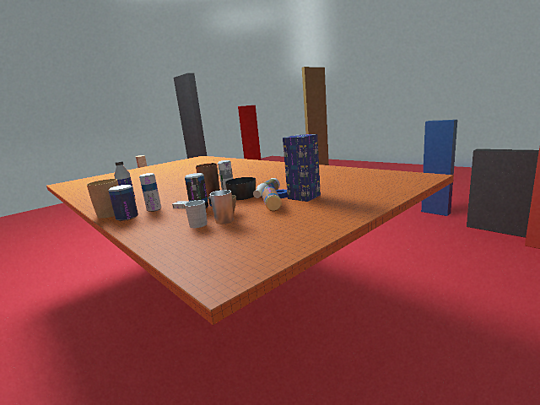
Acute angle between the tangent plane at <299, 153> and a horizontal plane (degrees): 90
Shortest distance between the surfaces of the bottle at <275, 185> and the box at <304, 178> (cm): 7.8
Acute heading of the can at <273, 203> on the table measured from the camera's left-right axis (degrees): 84
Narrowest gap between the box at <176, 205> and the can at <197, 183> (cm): 2.2
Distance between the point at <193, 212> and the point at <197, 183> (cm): 18.4
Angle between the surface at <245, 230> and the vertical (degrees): 90
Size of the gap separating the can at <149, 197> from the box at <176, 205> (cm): 4.7
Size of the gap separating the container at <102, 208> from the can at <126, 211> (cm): 2.7
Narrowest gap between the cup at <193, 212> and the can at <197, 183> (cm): 11.8
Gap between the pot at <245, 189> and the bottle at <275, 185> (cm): 1.2
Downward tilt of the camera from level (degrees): 16
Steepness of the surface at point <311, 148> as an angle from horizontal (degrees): 90
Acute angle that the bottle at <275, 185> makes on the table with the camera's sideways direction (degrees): 64
